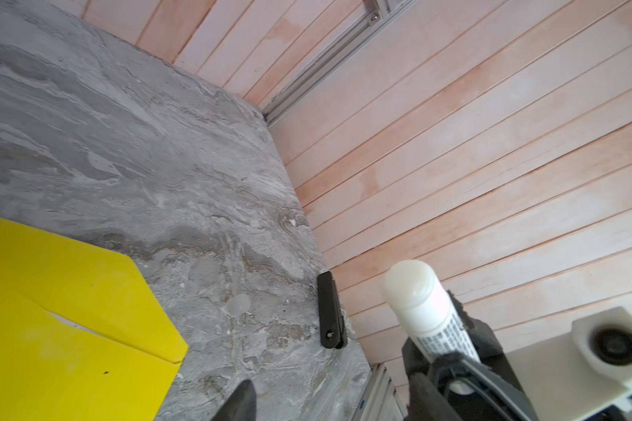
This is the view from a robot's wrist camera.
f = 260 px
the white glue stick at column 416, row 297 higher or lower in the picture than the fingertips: higher
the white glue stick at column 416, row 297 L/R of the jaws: right
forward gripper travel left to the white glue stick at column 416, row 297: 0.9 inches
